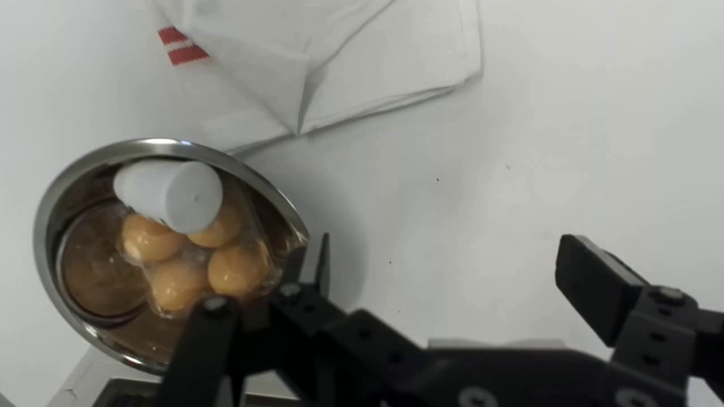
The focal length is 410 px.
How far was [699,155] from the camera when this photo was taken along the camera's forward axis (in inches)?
13.59

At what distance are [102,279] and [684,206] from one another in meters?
0.489

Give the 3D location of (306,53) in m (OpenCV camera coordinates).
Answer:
(-0.041, -0.111, 0.306)

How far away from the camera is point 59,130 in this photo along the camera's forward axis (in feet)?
1.095

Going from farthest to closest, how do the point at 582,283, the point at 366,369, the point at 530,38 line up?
1. the point at 530,38
2. the point at 582,283
3. the point at 366,369

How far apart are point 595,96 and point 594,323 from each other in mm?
247

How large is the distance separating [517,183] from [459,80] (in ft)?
0.340

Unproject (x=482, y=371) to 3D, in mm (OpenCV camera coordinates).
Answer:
(26, 36, 88)

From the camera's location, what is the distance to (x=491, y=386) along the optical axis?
78mm

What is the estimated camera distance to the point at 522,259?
1.257 feet

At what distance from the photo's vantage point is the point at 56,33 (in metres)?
0.306

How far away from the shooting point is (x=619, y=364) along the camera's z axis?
0.269 feet

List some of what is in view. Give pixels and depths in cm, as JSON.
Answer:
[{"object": "white cylinder", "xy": [192, 194], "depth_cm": 26.1}]

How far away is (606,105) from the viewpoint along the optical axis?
0.326 meters

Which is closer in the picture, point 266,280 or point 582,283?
point 582,283

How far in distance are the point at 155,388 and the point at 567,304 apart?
390mm

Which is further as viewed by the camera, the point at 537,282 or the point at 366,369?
the point at 537,282

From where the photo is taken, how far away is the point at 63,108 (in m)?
0.327
